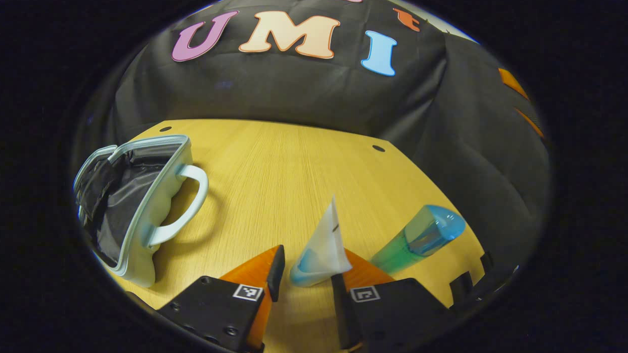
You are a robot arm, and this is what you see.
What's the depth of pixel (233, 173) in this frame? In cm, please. 27.7 cm
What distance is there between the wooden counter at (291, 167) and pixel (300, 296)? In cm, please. 27.0 cm
